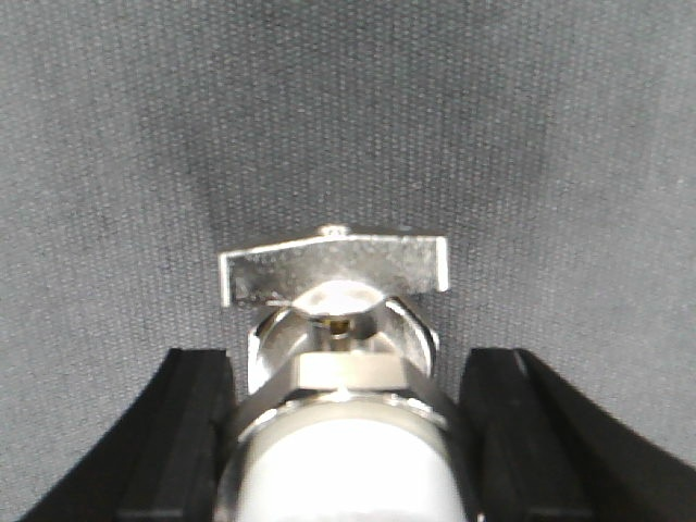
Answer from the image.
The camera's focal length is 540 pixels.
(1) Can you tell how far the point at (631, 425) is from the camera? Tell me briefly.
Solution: 19.1 centimeters or so.
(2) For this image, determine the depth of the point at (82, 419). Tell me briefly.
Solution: 17.7 centimeters.
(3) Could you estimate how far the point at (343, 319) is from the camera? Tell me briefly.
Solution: Looks like 11.5 centimeters.
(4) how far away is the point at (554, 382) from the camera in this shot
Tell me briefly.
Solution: Depth: 9.5 centimeters.
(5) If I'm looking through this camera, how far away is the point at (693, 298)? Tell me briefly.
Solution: 17.6 centimeters, roughly.
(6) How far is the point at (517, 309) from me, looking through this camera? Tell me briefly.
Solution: I'd say 17.4 centimeters.
